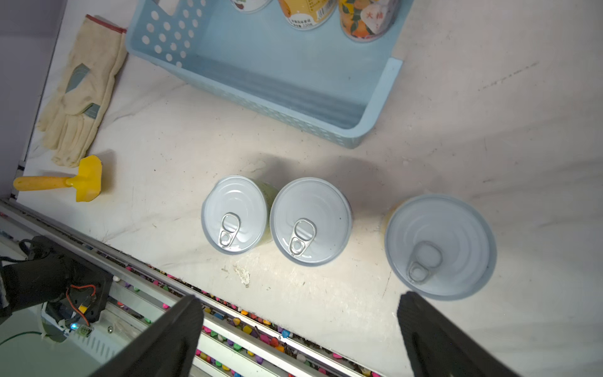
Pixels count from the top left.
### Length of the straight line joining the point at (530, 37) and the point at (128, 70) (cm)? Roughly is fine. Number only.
54

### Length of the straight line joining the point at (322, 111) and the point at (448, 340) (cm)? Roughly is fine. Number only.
23

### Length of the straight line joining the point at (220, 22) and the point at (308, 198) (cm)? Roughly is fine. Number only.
29

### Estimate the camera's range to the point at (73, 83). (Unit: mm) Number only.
385

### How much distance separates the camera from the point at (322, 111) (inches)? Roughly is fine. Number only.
10

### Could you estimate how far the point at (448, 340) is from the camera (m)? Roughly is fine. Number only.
0.06

